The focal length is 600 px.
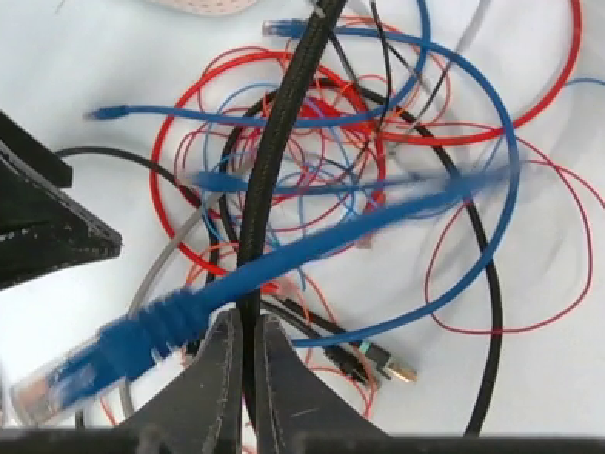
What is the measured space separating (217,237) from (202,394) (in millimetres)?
359

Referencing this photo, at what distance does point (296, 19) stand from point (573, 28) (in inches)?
8.06

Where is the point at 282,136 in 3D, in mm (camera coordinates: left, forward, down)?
(5, 139, -21)

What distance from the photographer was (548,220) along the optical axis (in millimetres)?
432

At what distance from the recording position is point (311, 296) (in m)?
0.43

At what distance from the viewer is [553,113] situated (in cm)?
44.9

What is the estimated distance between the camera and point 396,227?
440 millimetres

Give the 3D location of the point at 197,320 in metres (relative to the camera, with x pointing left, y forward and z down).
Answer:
(0.023, 0.127, 0.020)

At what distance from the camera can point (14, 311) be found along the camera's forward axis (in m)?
0.45

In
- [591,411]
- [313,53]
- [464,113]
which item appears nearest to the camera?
[313,53]

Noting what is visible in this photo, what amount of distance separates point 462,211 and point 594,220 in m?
0.09

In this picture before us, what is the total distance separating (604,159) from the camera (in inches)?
17.27

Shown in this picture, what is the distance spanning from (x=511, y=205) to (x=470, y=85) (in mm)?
97

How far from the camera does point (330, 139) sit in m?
0.46

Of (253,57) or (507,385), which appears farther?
(253,57)

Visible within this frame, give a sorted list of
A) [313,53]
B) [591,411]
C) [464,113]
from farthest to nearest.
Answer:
[464,113], [591,411], [313,53]

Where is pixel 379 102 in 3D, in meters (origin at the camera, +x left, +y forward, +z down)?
(-0.056, 0.458, -0.092)

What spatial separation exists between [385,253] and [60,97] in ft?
0.96

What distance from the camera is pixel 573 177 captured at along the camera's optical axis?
0.44 meters

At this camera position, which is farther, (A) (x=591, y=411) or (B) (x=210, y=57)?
(B) (x=210, y=57)

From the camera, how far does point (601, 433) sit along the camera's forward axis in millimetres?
398

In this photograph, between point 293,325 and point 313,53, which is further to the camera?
point 293,325

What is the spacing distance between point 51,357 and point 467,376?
11.94 inches
